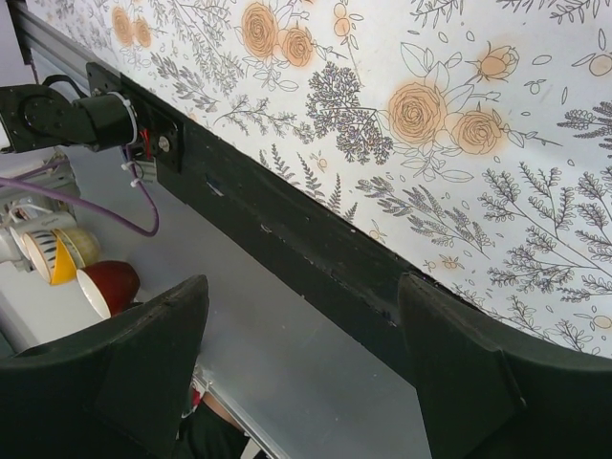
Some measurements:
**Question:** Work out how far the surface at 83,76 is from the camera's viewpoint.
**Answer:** Roughly 52.8 cm.

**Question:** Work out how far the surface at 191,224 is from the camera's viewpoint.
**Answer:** Roughly 50.8 cm.

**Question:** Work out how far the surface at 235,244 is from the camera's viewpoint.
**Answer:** Roughly 45.7 cm.

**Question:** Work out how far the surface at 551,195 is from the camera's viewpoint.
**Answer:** Roughly 21.6 cm.

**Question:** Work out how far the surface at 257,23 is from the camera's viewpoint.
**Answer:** Roughly 29.7 cm.

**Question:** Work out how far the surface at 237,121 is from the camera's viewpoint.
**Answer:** Roughly 36.1 cm.

